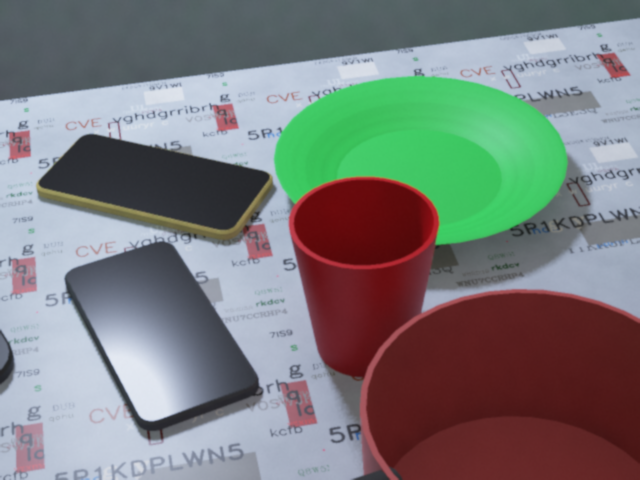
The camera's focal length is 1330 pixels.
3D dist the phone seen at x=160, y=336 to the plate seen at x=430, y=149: 27 cm.
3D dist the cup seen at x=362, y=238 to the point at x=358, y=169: 15 cm.
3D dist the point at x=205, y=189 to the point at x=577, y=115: 29 cm.
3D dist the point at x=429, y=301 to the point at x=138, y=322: 18 cm.
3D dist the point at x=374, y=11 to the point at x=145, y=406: 65 cm.
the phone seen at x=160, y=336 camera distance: 82 cm.
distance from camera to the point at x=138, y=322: 83 cm.
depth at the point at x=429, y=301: 84 cm.
